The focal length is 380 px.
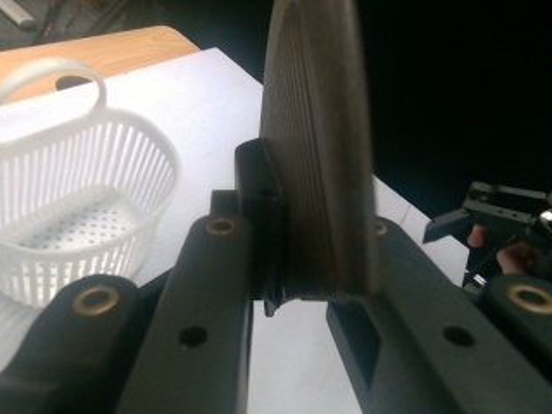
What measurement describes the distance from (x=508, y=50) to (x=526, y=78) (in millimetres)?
66

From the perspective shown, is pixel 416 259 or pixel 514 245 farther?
pixel 514 245

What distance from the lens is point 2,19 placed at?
1344 mm

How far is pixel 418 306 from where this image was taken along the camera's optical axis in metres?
0.06

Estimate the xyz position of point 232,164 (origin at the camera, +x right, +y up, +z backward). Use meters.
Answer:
(-0.052, 0.050, -0.440)

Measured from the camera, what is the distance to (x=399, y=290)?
0.07 metres

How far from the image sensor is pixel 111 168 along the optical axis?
31.1 cm

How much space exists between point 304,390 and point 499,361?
287 millimetres

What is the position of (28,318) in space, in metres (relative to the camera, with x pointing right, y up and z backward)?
(-0.169, -0.076, -0.243)

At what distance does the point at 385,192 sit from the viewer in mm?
558

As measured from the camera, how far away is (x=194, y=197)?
0.38m

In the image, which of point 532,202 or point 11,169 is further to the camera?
point 532,202

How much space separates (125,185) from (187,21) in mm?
1205

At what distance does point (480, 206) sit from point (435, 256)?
7.64 inches

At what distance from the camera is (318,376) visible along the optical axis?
12.74 inches

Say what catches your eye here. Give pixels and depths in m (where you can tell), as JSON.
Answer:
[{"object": "basket", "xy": [66, 207], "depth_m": 0.300}, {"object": "ribbed sole", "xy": [316, 147]}]

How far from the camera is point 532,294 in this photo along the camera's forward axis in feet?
0.22

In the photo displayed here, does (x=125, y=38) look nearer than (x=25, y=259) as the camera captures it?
No
